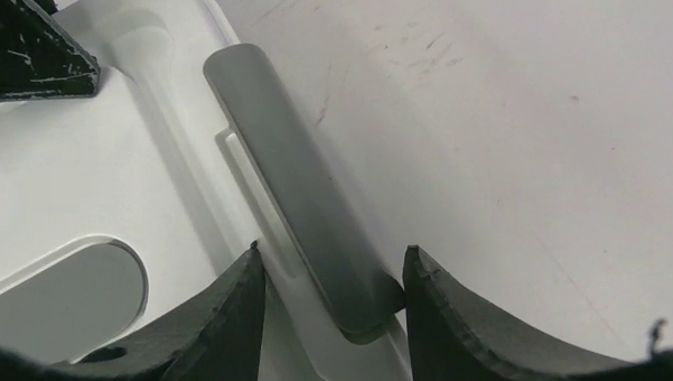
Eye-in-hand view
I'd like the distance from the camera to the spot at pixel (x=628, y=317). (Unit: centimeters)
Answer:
approximately 26.9 centimeters
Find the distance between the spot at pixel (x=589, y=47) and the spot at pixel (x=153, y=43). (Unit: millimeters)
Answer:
approximately 273 millimeters
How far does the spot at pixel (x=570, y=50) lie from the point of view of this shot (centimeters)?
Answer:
approximately 31.4 centimeters
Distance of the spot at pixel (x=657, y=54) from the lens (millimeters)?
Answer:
approximately 307 millimeters
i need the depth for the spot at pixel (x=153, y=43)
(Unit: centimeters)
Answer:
approximately 16.7 centimeters
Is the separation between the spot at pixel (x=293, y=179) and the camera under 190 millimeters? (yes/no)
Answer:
yes
